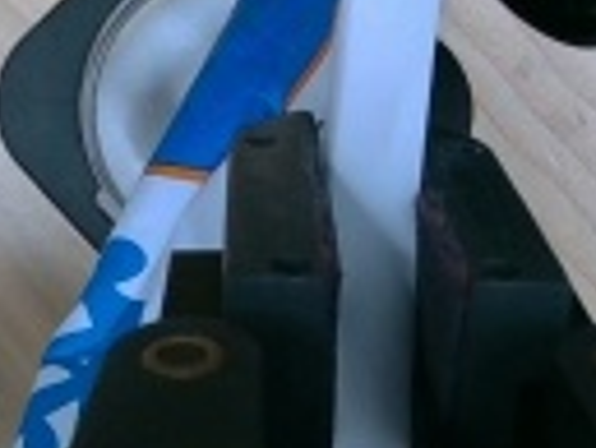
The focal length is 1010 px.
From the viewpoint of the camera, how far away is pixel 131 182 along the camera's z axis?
187mm

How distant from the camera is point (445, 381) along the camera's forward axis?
8.3 centimetres

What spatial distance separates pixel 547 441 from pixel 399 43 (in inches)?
1.55

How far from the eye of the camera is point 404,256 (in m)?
0.094

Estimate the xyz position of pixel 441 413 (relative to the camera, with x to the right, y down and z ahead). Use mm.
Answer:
(12, 15, 83)

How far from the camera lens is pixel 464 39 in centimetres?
26.5

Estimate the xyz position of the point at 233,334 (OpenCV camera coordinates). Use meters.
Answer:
(-0.005, 0.008, 0.077)

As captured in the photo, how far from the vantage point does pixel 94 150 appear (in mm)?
186

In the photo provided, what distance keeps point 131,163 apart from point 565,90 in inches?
5.13

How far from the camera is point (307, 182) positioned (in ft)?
0.301

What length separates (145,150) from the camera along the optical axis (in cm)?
18.9

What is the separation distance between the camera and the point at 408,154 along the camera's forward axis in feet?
0.311

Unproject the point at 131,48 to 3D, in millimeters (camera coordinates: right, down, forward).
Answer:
(-31, -33, 186)

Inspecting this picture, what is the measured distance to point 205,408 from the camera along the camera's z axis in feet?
0.225
